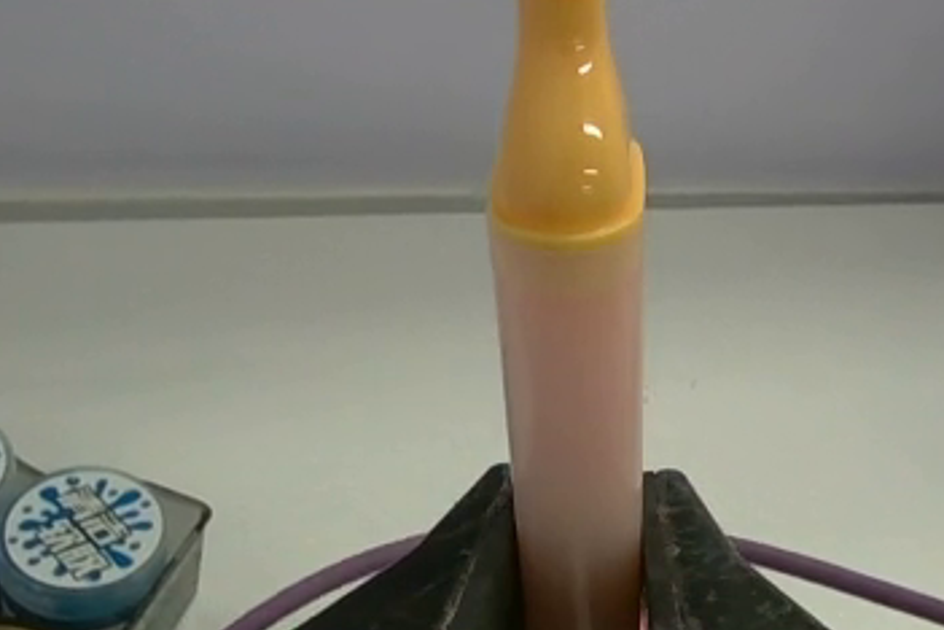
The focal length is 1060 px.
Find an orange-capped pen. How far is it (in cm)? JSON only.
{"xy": [571, 168], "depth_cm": 8.9}
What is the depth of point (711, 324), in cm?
76.0
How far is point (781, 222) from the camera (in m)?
0.887
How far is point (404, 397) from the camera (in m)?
0.621
